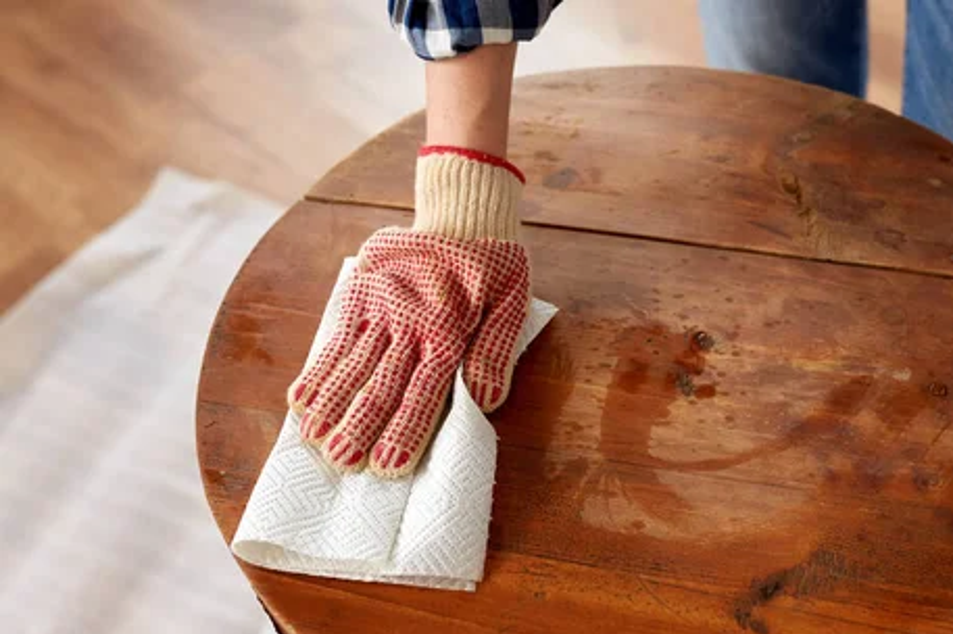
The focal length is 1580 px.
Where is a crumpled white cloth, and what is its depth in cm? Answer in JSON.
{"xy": [374, 505], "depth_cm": 89.6}
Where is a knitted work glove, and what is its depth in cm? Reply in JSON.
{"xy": [422, 320], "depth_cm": 95.4}
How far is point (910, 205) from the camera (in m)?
1.07
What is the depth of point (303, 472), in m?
0.91
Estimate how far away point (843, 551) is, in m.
0.90
